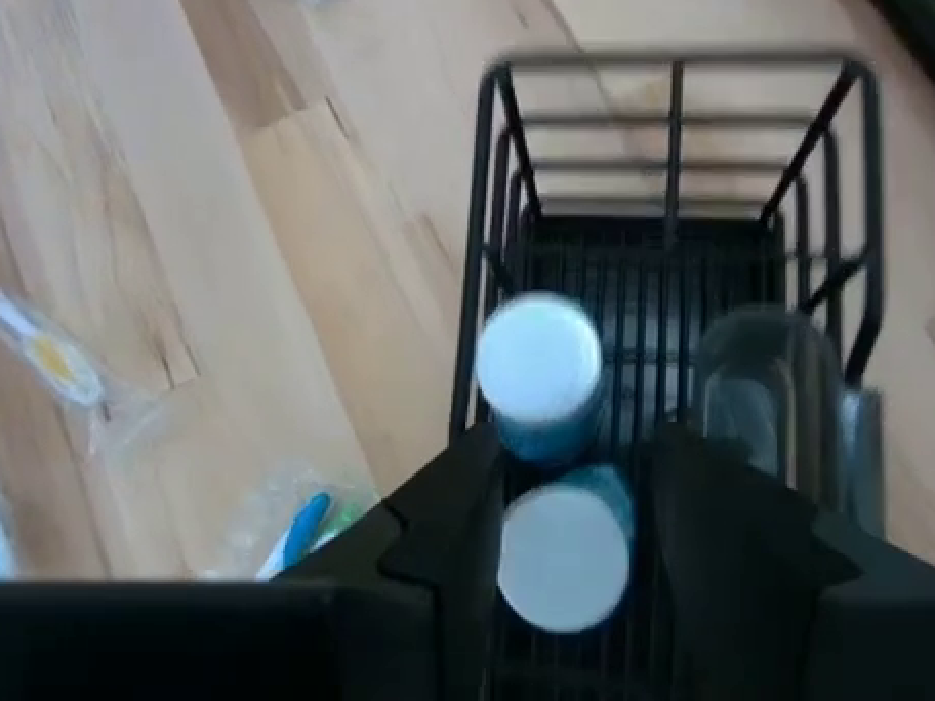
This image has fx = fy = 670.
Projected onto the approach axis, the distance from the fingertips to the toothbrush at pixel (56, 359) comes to 11.6 centimetres.
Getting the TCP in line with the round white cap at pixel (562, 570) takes 0.3 centimetres left and 1.9 centimetres down.
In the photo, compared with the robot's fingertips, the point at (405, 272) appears higher.
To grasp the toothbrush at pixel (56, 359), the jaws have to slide left.
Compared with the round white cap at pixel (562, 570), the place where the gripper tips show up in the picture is higher.
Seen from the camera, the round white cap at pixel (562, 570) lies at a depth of 10.9 centimetres.
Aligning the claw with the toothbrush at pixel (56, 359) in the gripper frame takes 17.0 centimetres left and 3.3 centimetres down.
